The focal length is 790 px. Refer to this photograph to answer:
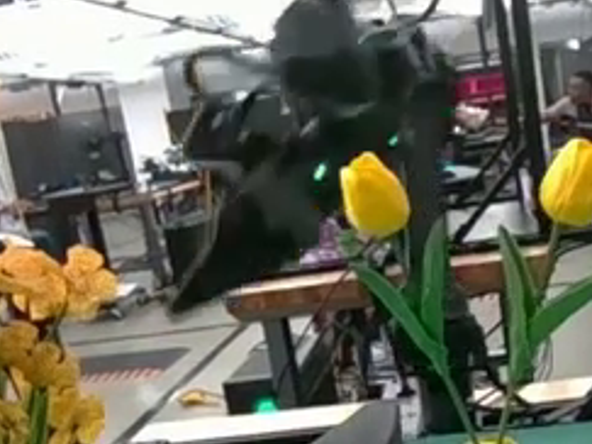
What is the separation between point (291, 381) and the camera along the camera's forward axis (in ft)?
6.882

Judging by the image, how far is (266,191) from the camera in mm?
504

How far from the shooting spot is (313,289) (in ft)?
6.059

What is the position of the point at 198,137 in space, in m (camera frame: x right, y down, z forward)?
(-0.059, -0.052, 0.534)

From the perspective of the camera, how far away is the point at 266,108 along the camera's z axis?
0.541 m

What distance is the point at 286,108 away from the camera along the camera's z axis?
1.771ft

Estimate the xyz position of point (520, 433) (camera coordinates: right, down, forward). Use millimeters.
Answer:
(226, 213, 762)

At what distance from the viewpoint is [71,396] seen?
416 millimetres

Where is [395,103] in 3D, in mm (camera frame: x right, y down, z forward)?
(72, -83, 566)

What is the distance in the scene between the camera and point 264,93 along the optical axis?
1.778ft

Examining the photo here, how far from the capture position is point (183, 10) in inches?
203.11

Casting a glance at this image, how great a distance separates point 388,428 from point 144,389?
397.6 cm

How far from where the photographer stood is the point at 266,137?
1.779 feet
